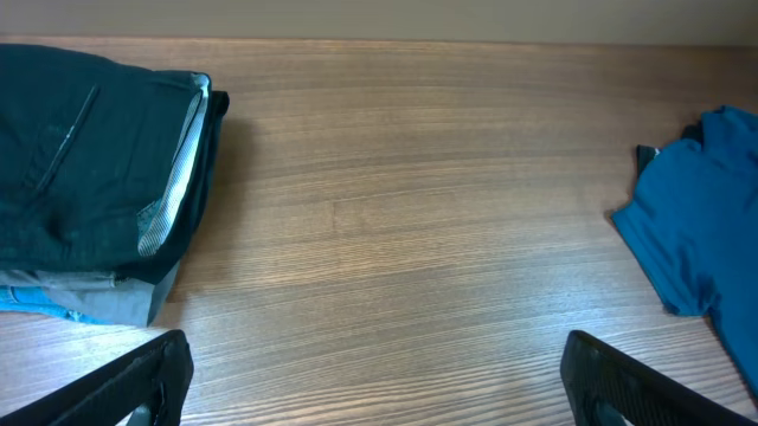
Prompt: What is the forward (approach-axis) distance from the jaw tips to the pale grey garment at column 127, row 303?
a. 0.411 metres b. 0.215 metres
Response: b. 0.215 metres

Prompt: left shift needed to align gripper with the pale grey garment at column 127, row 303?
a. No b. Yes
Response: b. Yes

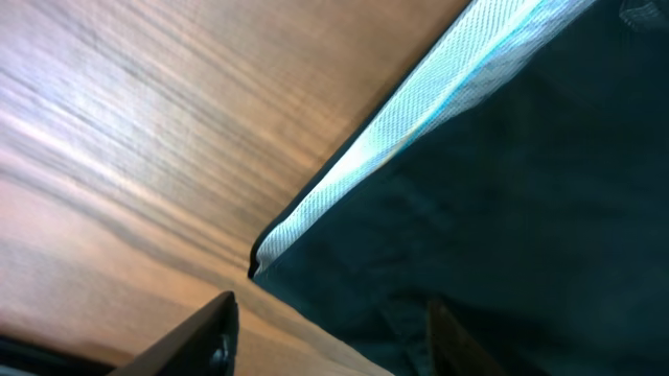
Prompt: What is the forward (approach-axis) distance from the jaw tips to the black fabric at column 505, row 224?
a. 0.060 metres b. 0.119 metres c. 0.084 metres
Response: c. 0.084 metres

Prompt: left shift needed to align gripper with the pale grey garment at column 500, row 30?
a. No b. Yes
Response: a. No

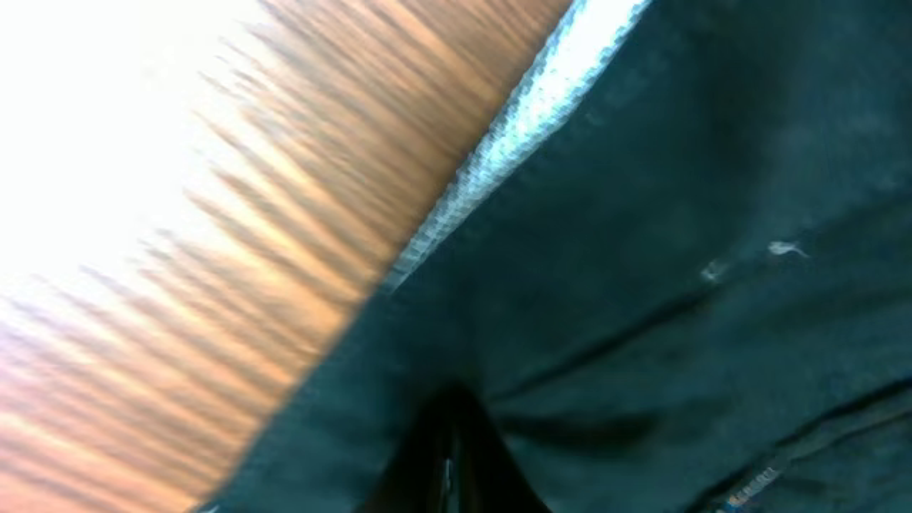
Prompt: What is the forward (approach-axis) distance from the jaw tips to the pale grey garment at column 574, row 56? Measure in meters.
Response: 0.008 metres.

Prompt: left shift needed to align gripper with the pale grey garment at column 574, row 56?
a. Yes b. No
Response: b. No

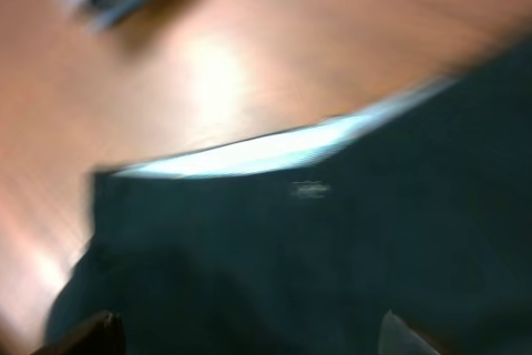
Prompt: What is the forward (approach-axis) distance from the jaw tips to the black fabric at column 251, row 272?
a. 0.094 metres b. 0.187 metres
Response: b. 0.187 metres

